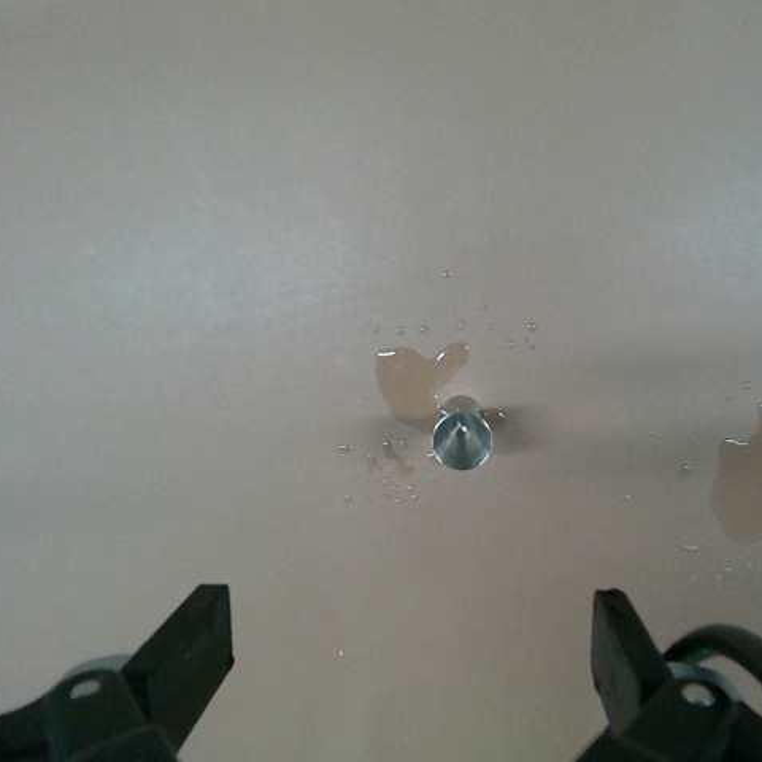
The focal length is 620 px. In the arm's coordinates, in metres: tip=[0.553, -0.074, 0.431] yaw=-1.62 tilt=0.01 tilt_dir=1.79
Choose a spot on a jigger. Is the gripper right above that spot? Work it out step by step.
Jigger: at (461, 440)
Going straight down, the gripper lands at: (444, 427)
Error right in the image ≈ 0.014 m
Error up in the image ≈ -0.010 m
Image right, in the arm's axes = (cos(yaw), sin(yaw)) = (cos(-1.62), sin(-1.62)) = (-0.049, -0.999)
Image up, in the arm's axes = (-sin(yaw), cos(yaw)) = (0.999, -0.049)
Move = error right × image right + error up × image up = 0.014 × (-0.049, -0.999) + (-0.010) × (0.999, -0.049) = (-0.011, -0.013) m
Goal = tip + move = (0.553, -0.074) + (-0.011, -0.013) = (0.542, -0.087) m
Length of the move = √((-0.011)² + (-0.013)²) = 0.017 m
Lined up (within 0.02 m)? 0.017 < 0.02, so yes
